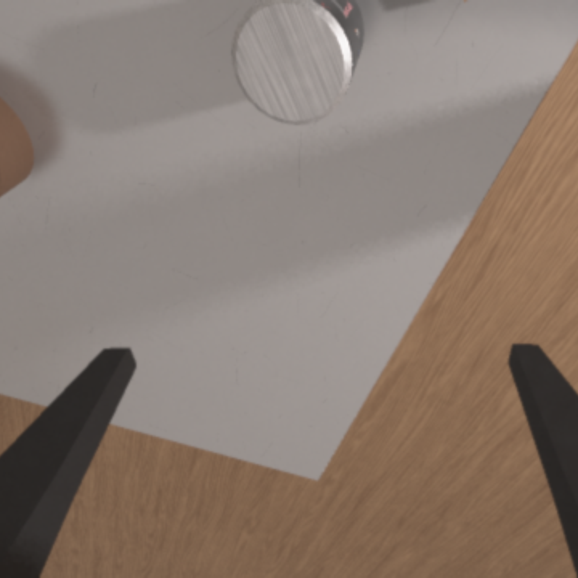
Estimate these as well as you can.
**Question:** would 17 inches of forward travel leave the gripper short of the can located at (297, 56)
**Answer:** No.

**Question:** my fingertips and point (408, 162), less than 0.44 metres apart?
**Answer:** Yes.

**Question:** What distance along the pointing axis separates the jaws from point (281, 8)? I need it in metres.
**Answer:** 0.226 metres ahead.

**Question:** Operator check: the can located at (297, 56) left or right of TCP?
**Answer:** left

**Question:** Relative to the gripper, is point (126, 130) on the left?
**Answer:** Yes.

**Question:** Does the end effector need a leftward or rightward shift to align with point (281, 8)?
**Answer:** Point (281, 8)? left.

